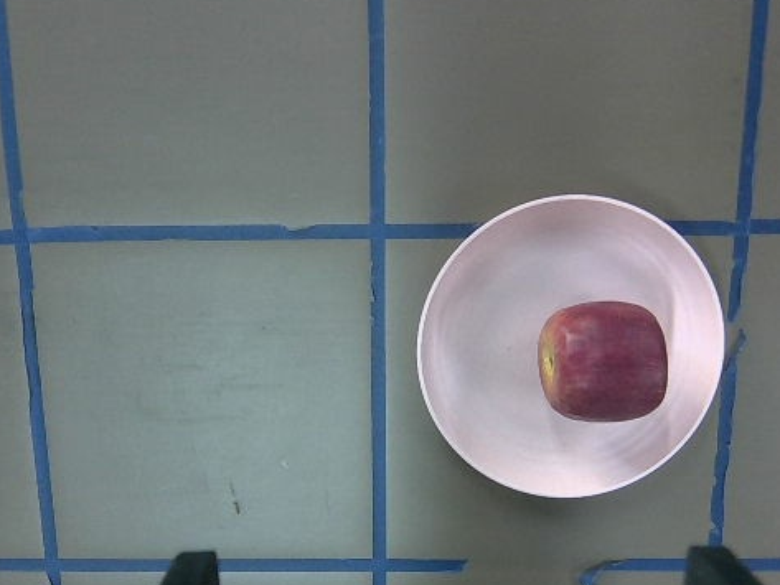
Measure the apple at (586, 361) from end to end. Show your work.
Actual size: about 7.6 cm
Edge pixels: (538, 361), (667, 361)
Size in pixels = 667 - 538 = 129 px
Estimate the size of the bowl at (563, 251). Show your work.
Actual size: about 19.4 cm
Edge pixels: (418, 346), (723, 346)
Size in pixels = 723 - 418 = 305 px
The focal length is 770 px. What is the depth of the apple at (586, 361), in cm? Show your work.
Depth = focal length * actual size / size in pixels = 770 * 7.6 / 129 = 45.4 cm
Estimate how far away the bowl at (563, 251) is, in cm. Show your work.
Depth = focal length * actual size / size in pixels = 770 * 19.4 / 305 = 49.0 cm
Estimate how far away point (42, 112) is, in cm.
49.5
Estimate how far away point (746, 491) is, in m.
0.538
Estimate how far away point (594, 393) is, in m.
0.449
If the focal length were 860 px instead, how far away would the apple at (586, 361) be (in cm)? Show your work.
Depth = focal length * actual size / size in pixels = 860 * 7.6 / 129 = 50.7 cm
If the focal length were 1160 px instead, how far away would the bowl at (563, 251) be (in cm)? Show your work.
Depth = focal length * actual size / size in pixels = 1160 * 19.4 / 305 = 73.8 cm
